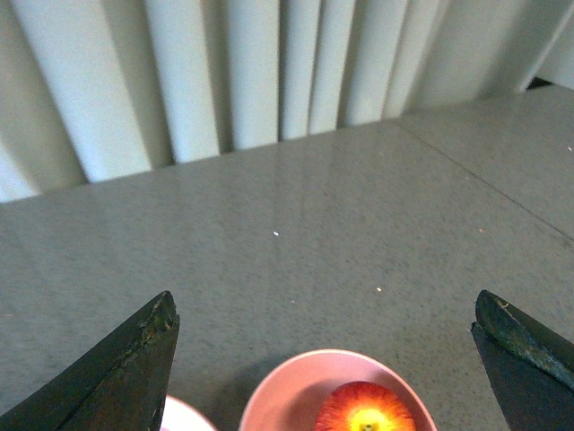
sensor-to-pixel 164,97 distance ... 49.5 centimeters.
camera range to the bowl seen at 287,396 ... 26.9 centimeters.
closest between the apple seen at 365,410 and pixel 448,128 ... The apple seen at 365,410.
